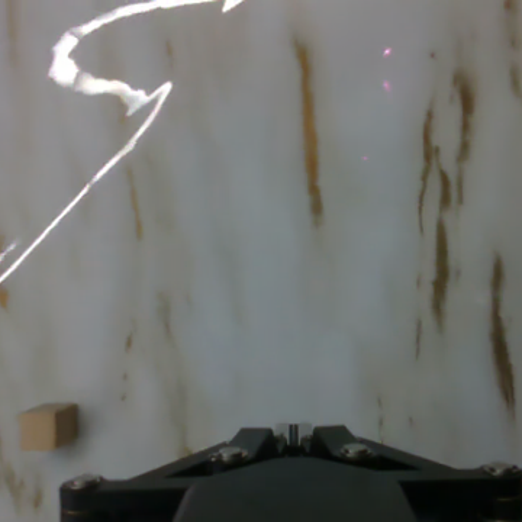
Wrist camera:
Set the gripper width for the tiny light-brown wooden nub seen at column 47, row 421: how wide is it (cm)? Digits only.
2.7
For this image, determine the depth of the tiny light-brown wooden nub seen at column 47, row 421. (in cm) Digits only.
32.1
